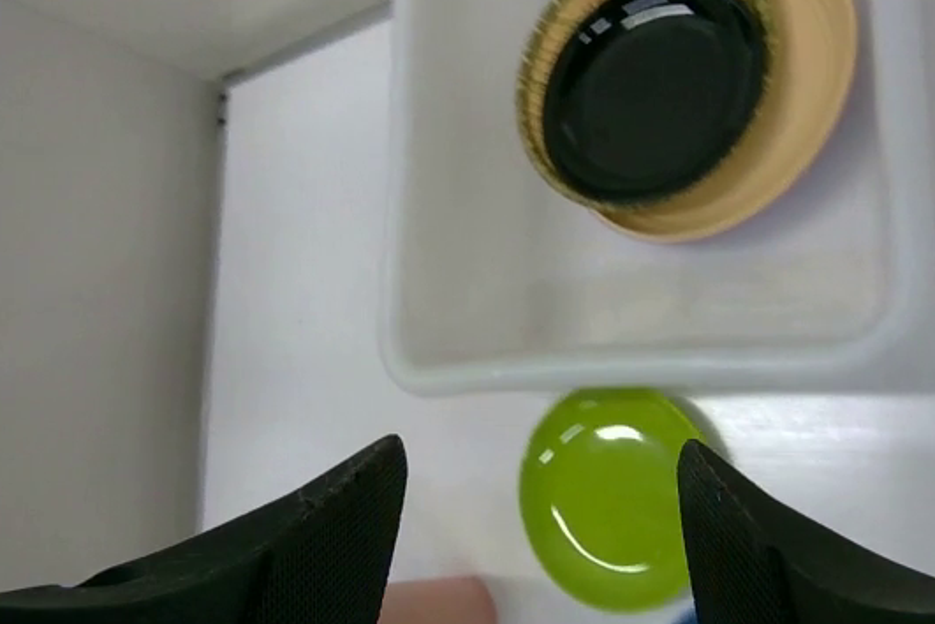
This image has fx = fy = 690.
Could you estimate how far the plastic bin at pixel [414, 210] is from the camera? About 17.5 inches
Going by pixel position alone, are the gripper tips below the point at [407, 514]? No
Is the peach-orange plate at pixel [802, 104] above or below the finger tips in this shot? Above
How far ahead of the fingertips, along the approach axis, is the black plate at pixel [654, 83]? About 13.3 inches
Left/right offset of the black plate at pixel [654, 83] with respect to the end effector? 2.3 inches right
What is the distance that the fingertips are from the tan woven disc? About 15.3 inches
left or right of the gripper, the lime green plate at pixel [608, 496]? Right
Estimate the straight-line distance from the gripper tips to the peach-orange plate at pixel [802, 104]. About 13.1 inches
